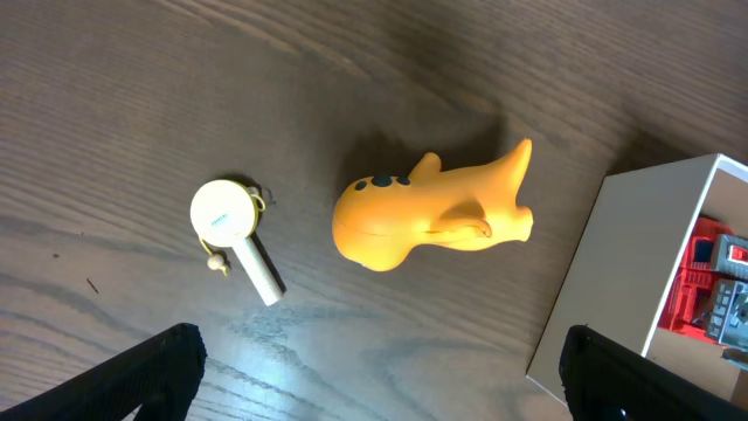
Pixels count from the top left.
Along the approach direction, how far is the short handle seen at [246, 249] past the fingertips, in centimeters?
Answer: The short handle seen at [246, 249]: 17.2 cm.
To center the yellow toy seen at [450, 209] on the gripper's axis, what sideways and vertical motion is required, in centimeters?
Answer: To line the gripper up with the yellow toy seen at [450, 209] in its own frame, it should move 4.8 cm to the right and 3.6 cm down.
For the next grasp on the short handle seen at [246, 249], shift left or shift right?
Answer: Easy: left.
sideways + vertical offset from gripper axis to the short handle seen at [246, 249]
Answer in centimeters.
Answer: Move the gripper 9.8 cm to the left and 7.9 cm down.
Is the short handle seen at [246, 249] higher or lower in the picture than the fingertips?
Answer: In the picture, the short handle seen at [246, 249] appears higher than the fingertips.
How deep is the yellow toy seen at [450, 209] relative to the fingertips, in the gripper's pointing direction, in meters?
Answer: 0.152 m from the fingertips.
